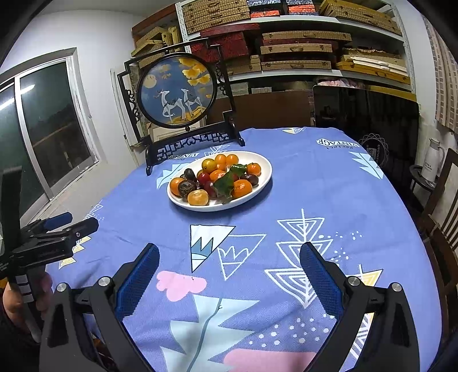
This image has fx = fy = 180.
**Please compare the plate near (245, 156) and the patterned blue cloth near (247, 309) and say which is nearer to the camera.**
The patterned blue cloth sits closer.

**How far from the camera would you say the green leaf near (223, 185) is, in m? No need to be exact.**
0.34 m, roughly.

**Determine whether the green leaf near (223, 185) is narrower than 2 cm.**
No

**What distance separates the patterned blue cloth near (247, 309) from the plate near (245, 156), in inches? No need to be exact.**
I get 16 in.

